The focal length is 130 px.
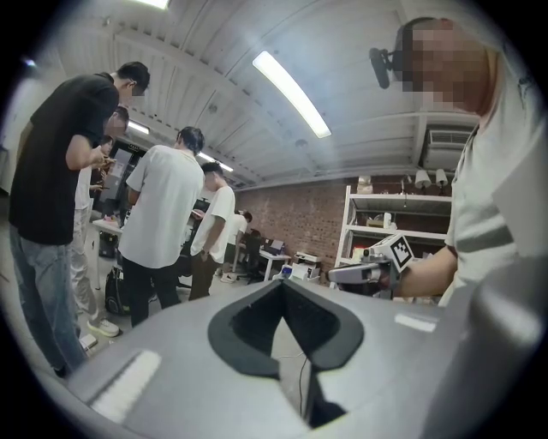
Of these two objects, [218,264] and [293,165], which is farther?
[293,165]

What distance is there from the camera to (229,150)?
2.867 metres

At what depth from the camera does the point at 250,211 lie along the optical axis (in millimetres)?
4012

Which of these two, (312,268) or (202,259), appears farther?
(312,268)

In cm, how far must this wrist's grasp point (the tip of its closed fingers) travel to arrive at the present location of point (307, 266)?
210.7

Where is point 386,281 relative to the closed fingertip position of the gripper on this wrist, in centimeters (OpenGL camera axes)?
(20.5, -6.8, -8.2)

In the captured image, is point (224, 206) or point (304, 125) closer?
point (224, 206)

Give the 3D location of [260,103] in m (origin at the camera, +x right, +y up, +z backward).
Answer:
(-0.232, 1.673, -1.499)

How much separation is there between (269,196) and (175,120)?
9.693 ft

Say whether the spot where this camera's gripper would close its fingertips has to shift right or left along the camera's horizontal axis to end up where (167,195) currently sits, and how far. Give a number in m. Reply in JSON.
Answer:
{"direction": "left", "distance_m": 0.539}

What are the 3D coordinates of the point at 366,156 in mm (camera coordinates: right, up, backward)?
(1648, 1155, -1980)

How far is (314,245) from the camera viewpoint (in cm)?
244.8

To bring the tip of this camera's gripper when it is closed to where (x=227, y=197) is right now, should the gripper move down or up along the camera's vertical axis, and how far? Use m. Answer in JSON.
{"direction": "up", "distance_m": 0.221}

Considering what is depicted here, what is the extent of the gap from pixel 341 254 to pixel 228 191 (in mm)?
1466

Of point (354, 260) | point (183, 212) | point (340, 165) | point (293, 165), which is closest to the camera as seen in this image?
point (183, 212)

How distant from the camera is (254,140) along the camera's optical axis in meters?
2.362

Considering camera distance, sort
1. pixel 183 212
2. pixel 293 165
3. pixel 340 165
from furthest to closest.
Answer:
pixel 293 165 → pixel 340 165 → pixel 183 212

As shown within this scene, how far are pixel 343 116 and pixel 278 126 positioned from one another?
1.022m

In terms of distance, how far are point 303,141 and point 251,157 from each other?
1.729m

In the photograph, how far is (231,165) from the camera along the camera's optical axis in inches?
132.25

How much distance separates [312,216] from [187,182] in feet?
7.829

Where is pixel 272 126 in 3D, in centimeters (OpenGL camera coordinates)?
(-6.5, 148.1, -181.6)

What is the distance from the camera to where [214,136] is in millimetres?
2400

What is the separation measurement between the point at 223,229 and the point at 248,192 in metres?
3.590

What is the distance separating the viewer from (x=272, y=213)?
11.160 feet

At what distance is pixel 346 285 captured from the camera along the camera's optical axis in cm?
21.9

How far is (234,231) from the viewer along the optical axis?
2352 millimetres
